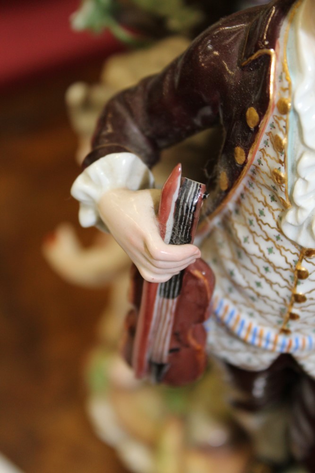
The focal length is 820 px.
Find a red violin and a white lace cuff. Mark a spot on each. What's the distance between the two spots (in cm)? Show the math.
Red violin: pixel (172, 300), depth ≈ 14.4 cm
White lace cuff: pixel (107, 181), depth ≈ 14.1 cm
Difference across the image ≈ 2.4 cm
Depth difference = 14.4 - 14.1 = 0.3 cm
Total distance = √(difference across the image² + depth difference²) = √(2.4² + 0.3²) = 2.4 cm
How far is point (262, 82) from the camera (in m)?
0.13
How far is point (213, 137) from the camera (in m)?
0.15
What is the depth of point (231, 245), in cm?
14.9
